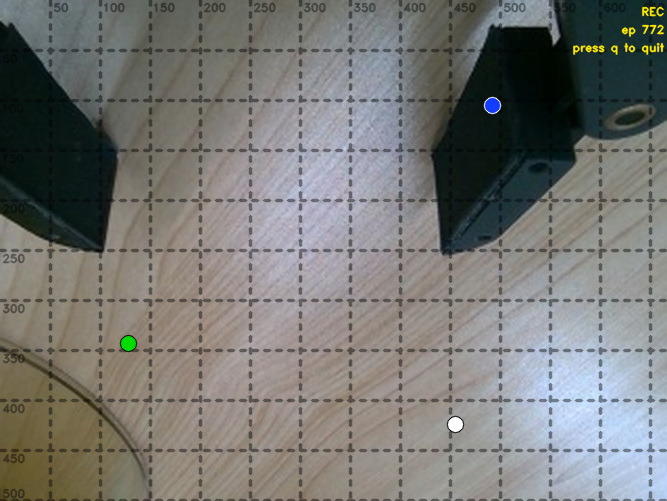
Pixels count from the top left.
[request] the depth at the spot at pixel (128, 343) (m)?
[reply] About 0.127 meters.
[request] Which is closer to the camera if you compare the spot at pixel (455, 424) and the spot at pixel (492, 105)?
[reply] The spot at pixel (492, 105) is nearer the lens.
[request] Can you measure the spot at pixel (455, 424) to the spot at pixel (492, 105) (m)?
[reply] The distance is about 0.112 meters.
